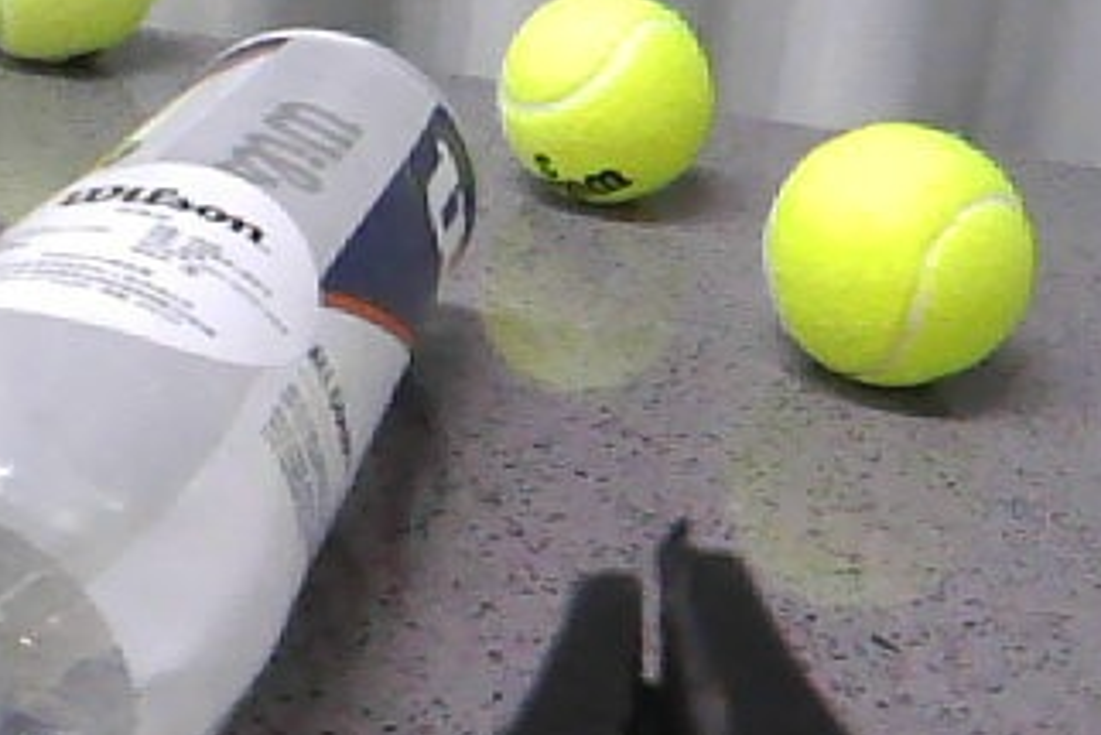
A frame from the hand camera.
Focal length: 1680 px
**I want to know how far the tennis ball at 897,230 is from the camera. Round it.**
Approx. 16 inches.

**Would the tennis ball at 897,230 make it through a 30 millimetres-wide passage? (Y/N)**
N.

